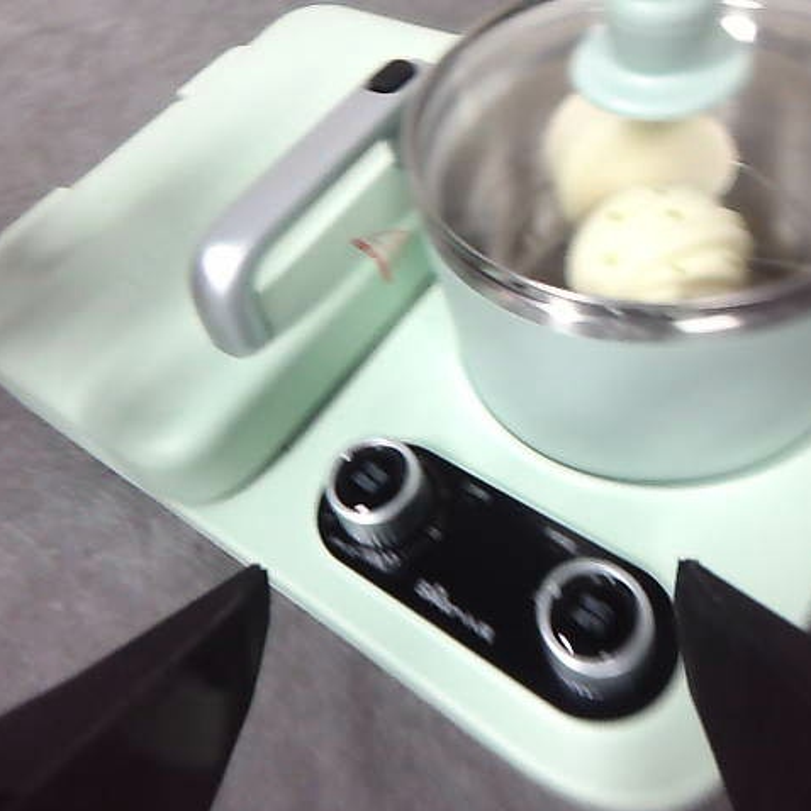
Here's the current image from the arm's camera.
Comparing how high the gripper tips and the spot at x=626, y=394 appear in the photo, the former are lower.
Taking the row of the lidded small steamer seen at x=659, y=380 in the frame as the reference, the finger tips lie below it.
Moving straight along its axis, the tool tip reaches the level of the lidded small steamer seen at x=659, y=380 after 9.6 centimeters.
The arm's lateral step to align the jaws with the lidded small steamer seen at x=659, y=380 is 5.2 centimeters right.
